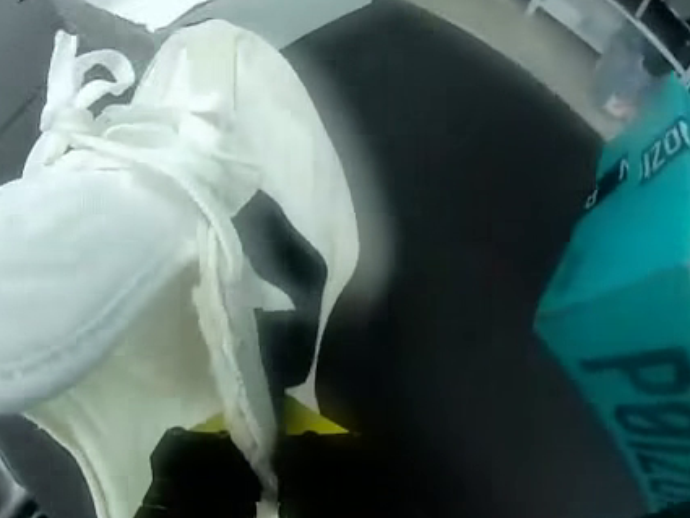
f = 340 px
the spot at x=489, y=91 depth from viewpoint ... 32 cm
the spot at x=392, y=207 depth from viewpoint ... 26 cm
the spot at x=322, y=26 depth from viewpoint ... 33 cm
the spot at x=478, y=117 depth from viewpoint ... 30 cm
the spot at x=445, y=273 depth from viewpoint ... 25 cm
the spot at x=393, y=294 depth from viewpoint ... 24 cm
